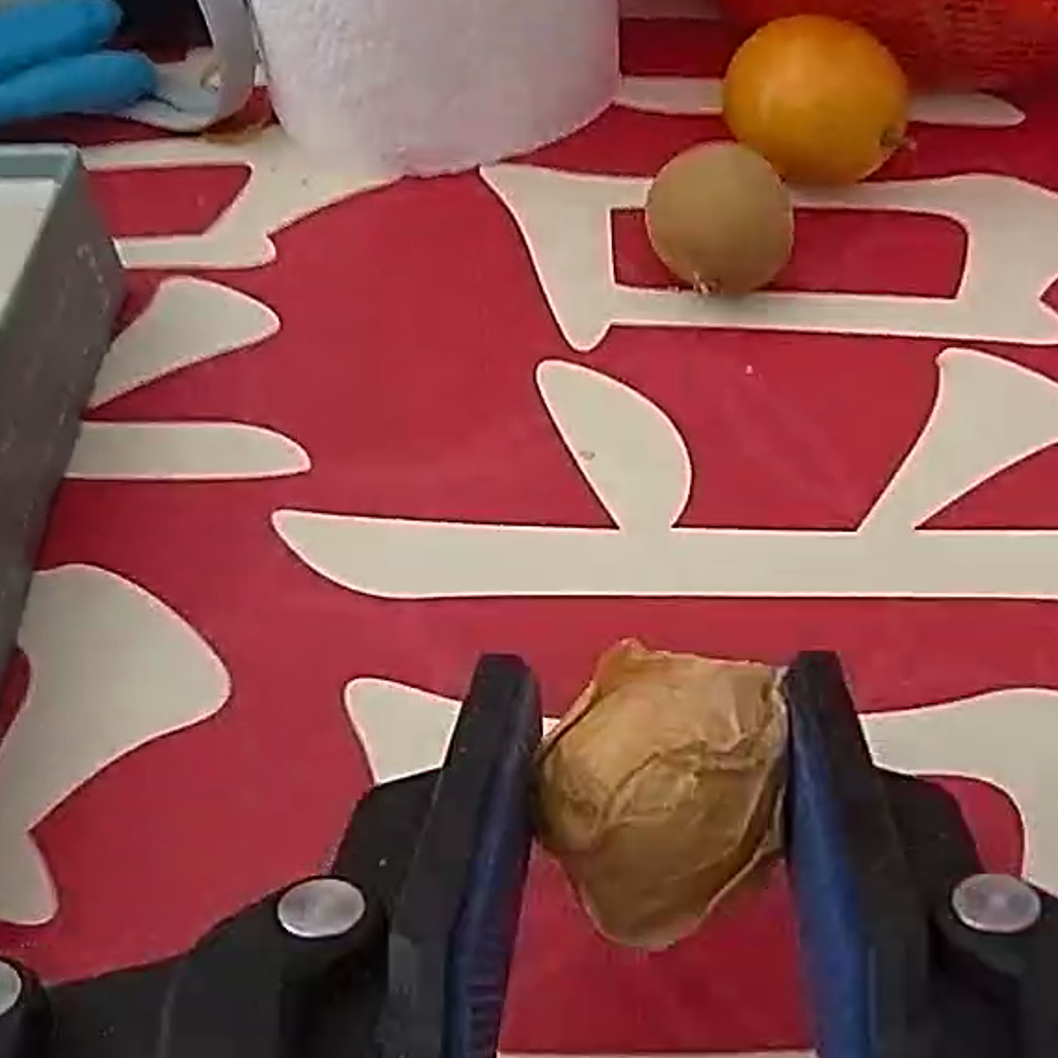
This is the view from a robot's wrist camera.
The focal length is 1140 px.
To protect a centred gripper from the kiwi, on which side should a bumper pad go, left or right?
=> right
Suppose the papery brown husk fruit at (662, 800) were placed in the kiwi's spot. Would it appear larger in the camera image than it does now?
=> no
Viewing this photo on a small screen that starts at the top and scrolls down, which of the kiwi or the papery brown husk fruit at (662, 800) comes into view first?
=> the kiwi
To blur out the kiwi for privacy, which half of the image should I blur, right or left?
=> right
